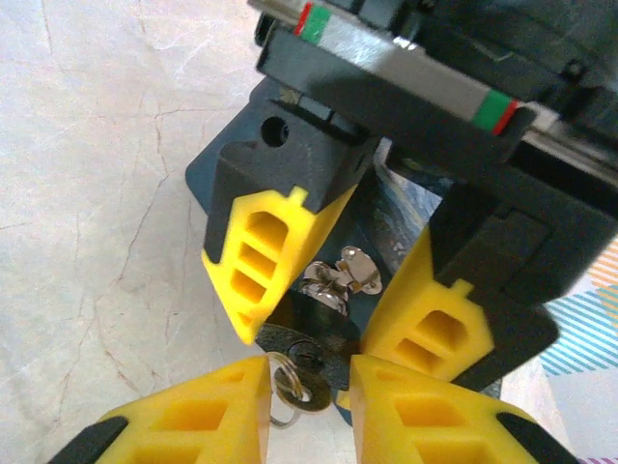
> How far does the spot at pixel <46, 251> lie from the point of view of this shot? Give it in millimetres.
135 millimetres.
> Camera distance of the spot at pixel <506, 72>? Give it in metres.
0.061 metres.
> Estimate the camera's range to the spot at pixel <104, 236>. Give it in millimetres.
152 millimetres.
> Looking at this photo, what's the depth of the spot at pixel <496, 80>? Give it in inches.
2.4 inches.
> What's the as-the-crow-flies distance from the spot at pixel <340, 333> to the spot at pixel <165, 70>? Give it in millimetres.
185 millimetres.
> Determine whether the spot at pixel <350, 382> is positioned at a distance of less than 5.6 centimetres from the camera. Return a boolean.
False
